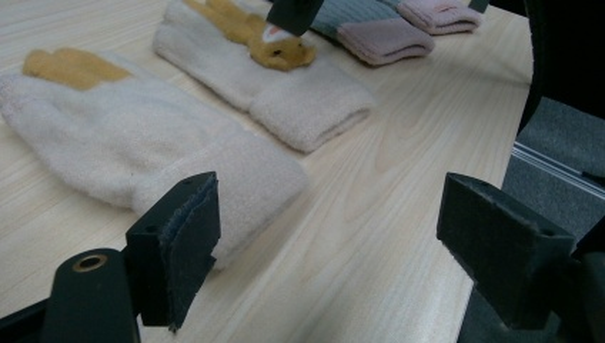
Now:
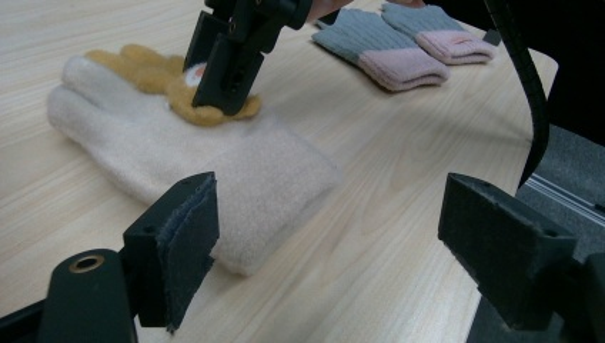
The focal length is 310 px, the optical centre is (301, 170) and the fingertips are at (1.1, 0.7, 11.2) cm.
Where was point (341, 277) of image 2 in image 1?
[324, 270]
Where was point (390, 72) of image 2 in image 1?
[370, 44]
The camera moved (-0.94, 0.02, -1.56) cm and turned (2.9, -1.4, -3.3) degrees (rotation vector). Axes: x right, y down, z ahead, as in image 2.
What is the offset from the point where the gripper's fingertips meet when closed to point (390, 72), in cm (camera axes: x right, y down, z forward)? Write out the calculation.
Match in image 1: (370, 44)
Lens distortion: small
With the camera's turn undone = (370, 44) rotated by (-2.9, 1.4, 3.3) degrees = (383, 66)
Shift in x = 383 - 390 = -7 px, too small to triangulate
Depth ~ 26.9 cm
Right of the camera = (x - centre x) * depth / focal length = (390 - 301) * 26.9 / 310 = 7.7 cm
Down from the camera = (y - centre y) * depth / focal length = (72 - 170) * 26.9 / 310 = -8.5 cm
Offset = (right, down, depth) - fingertips = (7.7, -8.5, 26.9) - (1.1, 0.7, 11.2) = (6.6, -9.2, 15.7) cm
Between the fingers? no
